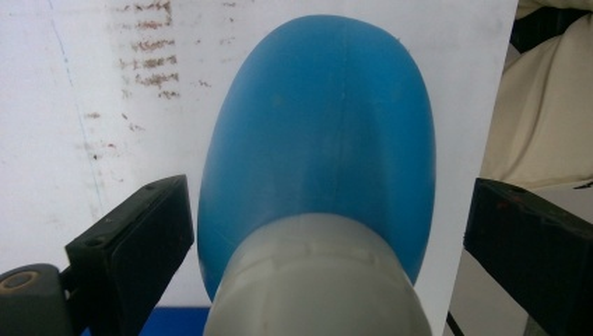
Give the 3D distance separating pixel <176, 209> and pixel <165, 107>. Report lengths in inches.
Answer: 5.9
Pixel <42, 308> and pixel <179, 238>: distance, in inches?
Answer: 1.5
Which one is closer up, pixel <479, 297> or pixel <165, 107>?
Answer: pixel <165, 107>
